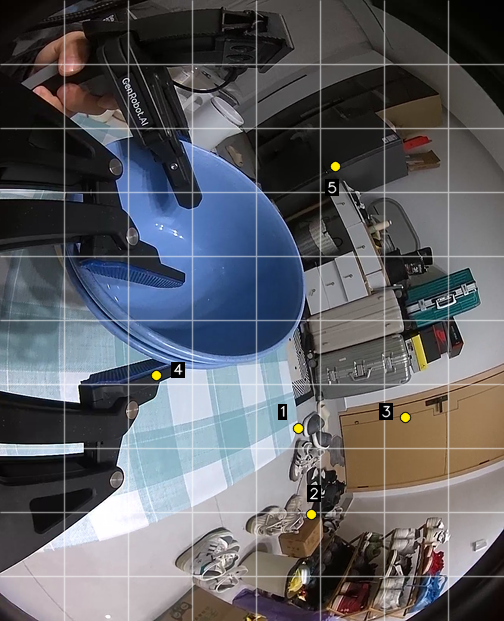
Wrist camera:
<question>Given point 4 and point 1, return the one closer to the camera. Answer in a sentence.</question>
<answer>Between point 4 and point 1, the one closer to the camera is point 4.</answer>
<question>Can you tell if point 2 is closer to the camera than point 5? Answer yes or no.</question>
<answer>Yes.</answer>
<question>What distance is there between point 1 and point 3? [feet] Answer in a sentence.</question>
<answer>Between point 1 and point 3, the distance is 4.0 ft.</answer>
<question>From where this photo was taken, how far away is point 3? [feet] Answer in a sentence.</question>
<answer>In camera coordinates, point 3 has a depth of 5.6 ft.</answer>
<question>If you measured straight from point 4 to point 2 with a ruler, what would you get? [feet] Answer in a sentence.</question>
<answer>The real-world distance between point 4 and point 2 is approximately 6.4 ft.</answer>
